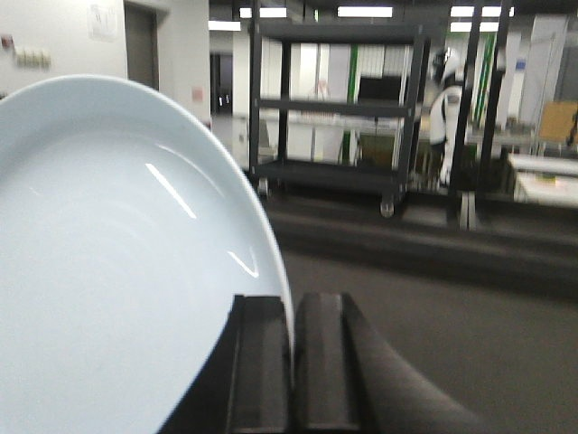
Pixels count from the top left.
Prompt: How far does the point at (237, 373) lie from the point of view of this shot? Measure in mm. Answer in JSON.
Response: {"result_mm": 82}

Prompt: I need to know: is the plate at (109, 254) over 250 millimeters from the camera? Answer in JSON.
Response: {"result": false}

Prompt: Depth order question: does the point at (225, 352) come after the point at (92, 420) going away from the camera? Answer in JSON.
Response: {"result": false}

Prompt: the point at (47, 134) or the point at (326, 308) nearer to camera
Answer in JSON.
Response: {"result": "point at (326, 308)"}

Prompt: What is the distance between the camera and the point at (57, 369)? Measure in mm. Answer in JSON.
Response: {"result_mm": 157}

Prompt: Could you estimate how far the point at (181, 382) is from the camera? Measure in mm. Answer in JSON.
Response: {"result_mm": 147}

